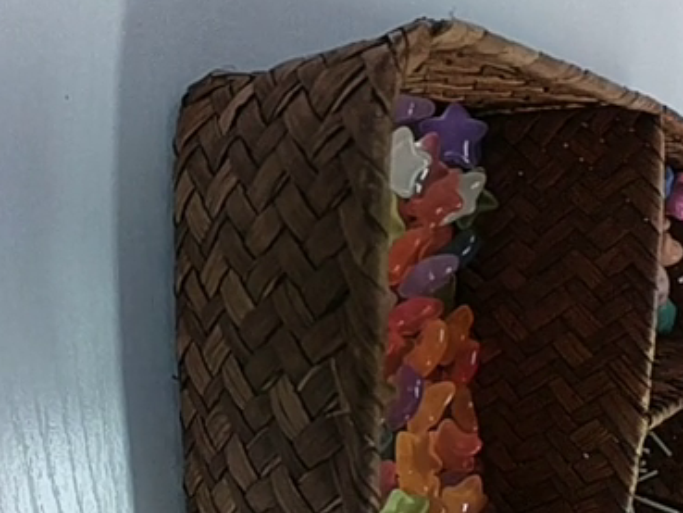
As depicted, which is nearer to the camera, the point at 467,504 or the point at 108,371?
the point at 108,371

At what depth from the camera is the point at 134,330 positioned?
15.8 centimetres

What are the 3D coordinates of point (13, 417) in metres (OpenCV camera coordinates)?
(-0.081, 0.039, 0.138)

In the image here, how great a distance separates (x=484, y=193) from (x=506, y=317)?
1.83 inches

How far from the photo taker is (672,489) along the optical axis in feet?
1.006

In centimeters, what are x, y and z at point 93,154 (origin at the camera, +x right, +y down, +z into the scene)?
(-6.2, -2.6, 14.8)

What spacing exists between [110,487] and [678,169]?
0.989ft

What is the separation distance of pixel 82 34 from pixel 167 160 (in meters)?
0.040

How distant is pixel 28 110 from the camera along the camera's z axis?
137 millimetres

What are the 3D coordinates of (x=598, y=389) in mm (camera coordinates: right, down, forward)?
(88, 44, 200)

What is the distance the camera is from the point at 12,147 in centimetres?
13.5

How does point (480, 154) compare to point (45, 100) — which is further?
point (480, 154)

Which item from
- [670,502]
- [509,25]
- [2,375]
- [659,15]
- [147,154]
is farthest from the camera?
[659,15]

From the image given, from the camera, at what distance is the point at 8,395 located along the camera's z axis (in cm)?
13.7

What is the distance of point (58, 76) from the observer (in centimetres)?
14.0

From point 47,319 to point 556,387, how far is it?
0.544 feet

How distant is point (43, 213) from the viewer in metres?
0.141

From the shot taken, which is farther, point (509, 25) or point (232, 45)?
point (509, 25)

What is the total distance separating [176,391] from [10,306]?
0.171 feet

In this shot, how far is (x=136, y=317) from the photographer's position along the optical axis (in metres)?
0.158

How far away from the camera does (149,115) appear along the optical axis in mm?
157

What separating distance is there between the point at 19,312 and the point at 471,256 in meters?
0.159

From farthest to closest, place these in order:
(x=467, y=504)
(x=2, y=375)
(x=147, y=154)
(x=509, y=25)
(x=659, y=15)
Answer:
(x=659, y=15) > (x=509, y=25) > (x=467, y=504) > (x=147, y=154) > (x=2, y=375)
